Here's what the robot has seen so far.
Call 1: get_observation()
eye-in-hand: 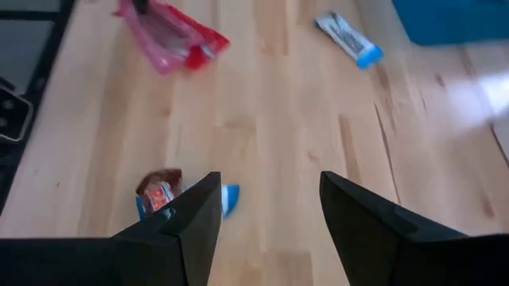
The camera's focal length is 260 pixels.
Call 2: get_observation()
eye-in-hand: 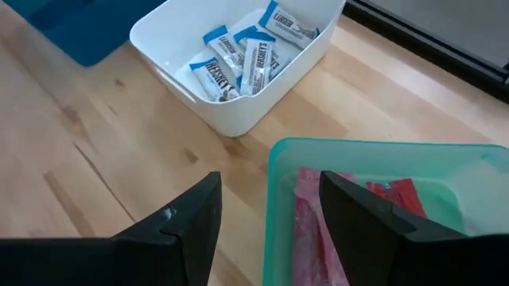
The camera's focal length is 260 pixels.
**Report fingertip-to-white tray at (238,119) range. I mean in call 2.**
14.5 cm

